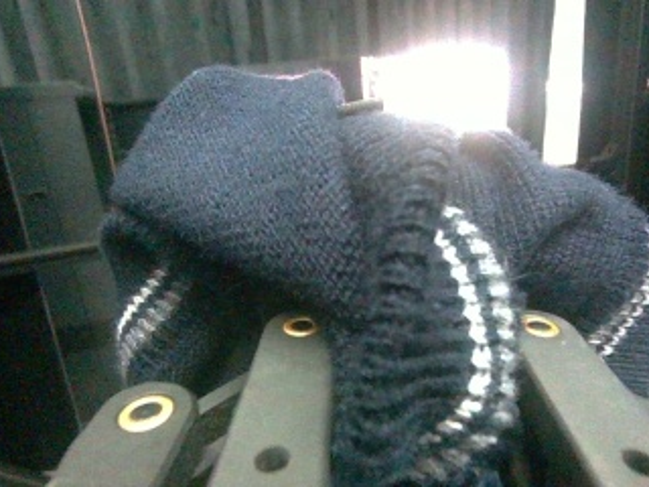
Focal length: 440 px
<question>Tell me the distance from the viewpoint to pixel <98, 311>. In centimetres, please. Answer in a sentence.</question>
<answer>Looking through the camera, pixel <98, 311> is about 127.3 cm away.</answer>
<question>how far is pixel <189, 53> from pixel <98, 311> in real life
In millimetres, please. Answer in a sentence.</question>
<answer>A straight line from pixel <98, 311> to pixel <189, 53> would be 1110 mm long.</answer>
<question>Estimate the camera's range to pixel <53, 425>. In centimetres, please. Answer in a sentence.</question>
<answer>The z-distance from the camera to pixel <53, 425> is 104.5 cm.</answer>
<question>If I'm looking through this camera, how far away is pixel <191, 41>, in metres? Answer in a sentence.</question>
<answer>From the lens, pixel <191, 41> is about 1.806 m away.</answer>
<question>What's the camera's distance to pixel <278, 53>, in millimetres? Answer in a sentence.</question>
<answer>From the lens, pixel <278, 53> is about 1923 mm away.</answer>
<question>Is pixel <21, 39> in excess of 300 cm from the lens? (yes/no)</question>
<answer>no</answer>
